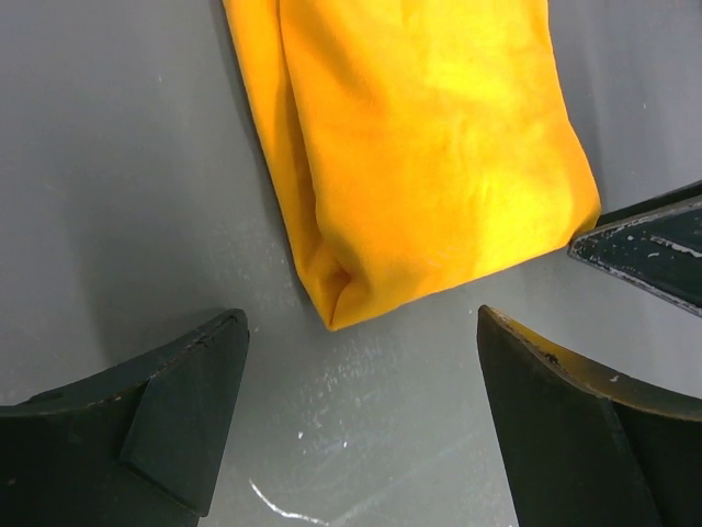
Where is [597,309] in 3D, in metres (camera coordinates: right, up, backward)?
(0.153, -0.028, -0.270)

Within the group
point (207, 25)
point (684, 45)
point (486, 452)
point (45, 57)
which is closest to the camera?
point (45, 57)

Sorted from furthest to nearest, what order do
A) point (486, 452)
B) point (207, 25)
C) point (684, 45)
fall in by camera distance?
1. point (684, 45)
2. point (486, 452)
3. point (207, 25)

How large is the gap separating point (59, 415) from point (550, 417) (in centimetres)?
8.9

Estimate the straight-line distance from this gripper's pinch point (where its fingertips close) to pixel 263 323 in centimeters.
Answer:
3.7

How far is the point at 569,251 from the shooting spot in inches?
8.82

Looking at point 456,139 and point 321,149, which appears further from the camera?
point 456,139

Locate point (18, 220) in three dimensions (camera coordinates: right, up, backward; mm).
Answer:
(-98, 13, -122)

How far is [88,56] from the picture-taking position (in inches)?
5.17

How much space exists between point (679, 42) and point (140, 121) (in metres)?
0.40

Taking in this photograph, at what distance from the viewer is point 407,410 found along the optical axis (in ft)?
0.63

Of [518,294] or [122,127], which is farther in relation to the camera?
[518,294]

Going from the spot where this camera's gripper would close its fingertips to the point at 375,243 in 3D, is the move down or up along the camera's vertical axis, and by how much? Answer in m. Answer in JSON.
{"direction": "up", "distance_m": 0.026}

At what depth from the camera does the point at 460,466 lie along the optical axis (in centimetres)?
20.9

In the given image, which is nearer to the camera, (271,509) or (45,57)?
(45,57)

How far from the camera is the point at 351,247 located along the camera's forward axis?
14.5cm

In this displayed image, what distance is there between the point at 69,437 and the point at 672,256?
0.772 feet

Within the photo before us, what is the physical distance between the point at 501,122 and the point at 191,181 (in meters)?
0.13

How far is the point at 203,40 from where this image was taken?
149 millimetres

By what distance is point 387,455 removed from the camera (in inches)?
7.37

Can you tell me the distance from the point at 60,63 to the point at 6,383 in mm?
95

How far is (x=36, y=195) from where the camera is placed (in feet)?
0.41

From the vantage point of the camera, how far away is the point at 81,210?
0.427ft

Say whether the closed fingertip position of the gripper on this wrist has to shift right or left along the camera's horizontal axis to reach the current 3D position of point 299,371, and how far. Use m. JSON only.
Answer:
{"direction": "left", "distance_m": 0.023}

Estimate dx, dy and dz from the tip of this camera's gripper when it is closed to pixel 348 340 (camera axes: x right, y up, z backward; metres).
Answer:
(-0.004, -0.013, -0.028)

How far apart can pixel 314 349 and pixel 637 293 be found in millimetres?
248

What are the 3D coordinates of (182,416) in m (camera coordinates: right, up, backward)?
(-0.040, -0.035, -0.098)
